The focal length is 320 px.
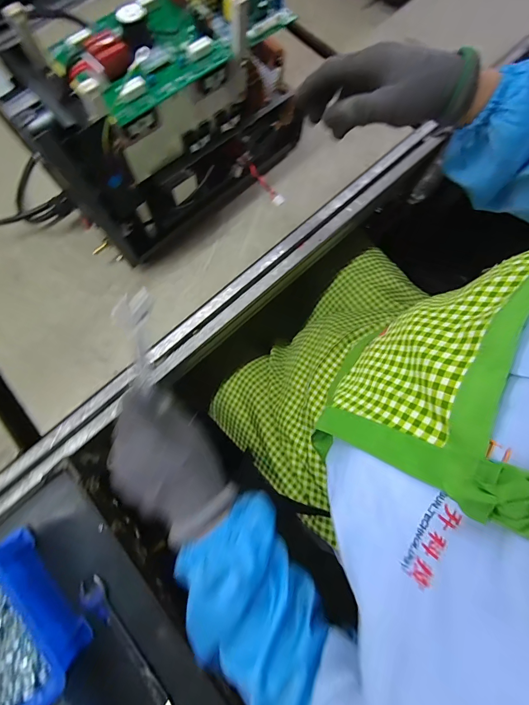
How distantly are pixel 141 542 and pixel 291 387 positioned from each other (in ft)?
0.91

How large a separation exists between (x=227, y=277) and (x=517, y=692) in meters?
0.42

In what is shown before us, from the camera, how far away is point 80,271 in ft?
1.44

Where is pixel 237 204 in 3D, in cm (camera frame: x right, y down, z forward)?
(-4.0, -21.9, 44.7)

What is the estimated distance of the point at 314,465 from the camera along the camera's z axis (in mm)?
426

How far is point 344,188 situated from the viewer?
47.6cm

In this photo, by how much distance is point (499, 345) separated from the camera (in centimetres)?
20.1

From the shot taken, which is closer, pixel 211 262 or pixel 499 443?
pixel 499 443

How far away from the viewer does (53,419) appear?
41.0cm

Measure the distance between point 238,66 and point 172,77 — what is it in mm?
72

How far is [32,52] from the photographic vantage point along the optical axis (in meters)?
0.26

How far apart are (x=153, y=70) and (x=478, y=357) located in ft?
1.18

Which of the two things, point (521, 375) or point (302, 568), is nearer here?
point (521, 375)

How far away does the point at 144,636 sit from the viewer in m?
0.38

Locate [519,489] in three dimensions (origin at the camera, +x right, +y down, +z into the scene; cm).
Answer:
(10.6, 5.5, 15.1)

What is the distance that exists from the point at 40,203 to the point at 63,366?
0.754 feet

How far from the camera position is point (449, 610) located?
16.1cm

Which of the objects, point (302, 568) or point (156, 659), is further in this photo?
point (156, 659)

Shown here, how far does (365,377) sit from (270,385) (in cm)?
26.9

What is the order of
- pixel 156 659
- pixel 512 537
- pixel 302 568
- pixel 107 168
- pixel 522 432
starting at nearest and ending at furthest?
pixel 512 537, pixel 522 432, pixel 107 168, pixel 302 568, pixel 156 659

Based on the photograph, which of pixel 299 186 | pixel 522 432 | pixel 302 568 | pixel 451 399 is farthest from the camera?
pixel 299 186

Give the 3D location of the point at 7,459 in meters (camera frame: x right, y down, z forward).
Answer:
(-0.320, 0.129, 0.399)

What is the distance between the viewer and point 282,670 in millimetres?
270
